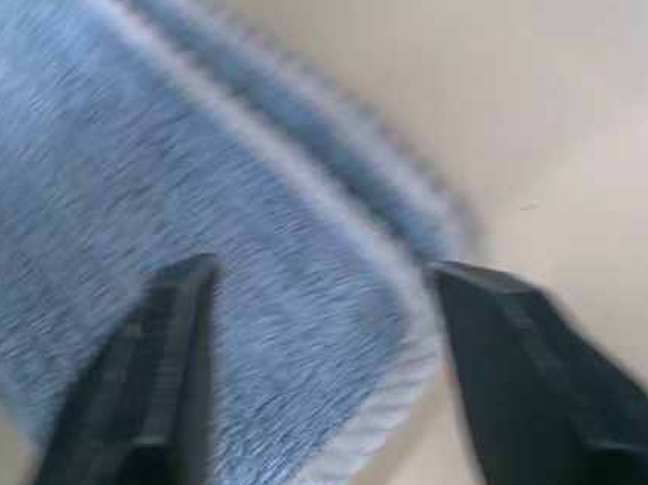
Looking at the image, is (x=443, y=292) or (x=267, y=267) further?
(x=267, y=267)

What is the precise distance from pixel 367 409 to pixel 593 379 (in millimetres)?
75

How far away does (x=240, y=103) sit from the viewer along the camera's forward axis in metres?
0.160

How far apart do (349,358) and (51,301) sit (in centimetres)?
7.6

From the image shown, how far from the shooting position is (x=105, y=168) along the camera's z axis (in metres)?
0.155

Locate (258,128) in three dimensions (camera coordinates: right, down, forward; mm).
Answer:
(-17, -30, 157)

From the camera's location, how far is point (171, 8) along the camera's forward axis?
0.557 ft

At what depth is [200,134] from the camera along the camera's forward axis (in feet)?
0.516

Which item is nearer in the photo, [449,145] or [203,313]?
[203,313]

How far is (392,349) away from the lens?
0.468 feet

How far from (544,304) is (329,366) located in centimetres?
6.9

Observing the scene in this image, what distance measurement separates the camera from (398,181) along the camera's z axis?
15.4 cm

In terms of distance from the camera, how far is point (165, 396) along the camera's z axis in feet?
0.209

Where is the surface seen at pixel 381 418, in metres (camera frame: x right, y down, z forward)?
(0.013, 0.039, 0.139)

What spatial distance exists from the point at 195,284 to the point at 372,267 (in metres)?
0.070

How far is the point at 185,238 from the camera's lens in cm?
15.0

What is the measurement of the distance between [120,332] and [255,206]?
0.082 m

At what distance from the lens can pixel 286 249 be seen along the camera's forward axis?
149 millimetres

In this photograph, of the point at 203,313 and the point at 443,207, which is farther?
the point at 443,207

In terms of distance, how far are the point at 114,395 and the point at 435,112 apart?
0.400ft

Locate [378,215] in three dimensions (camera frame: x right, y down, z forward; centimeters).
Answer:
(1.3, -0.7, 15.0)
